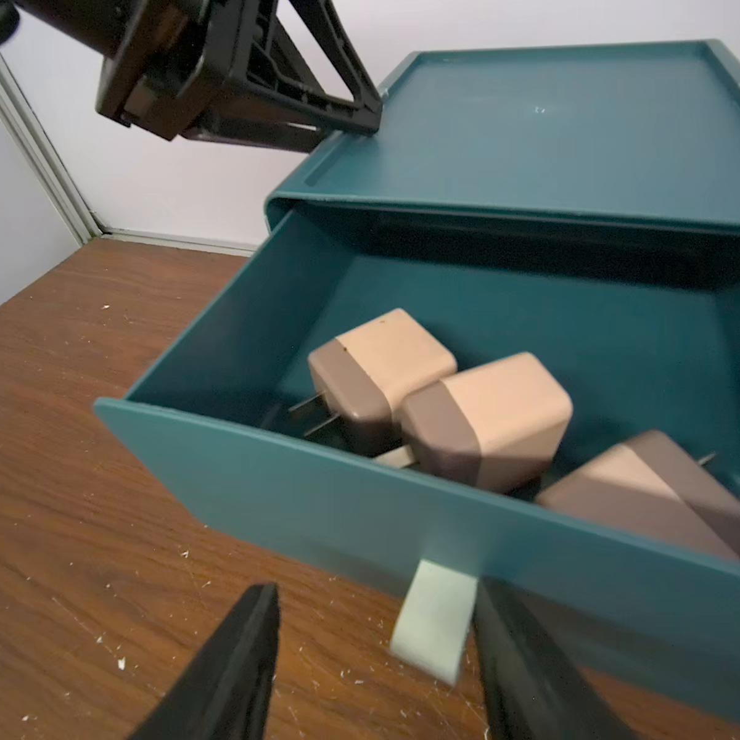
> the white tab handle at <433, 618> how wide
(Unit: mm) No need to be exact. Reply in plain English.
My estimate is 16 millimeters.
> How far into the scene is the white tab handle at <433, 618>, counting from the camera? (Unit: mm) No need to be exact. Reply in plain English.
The depth is 97 millimeters.
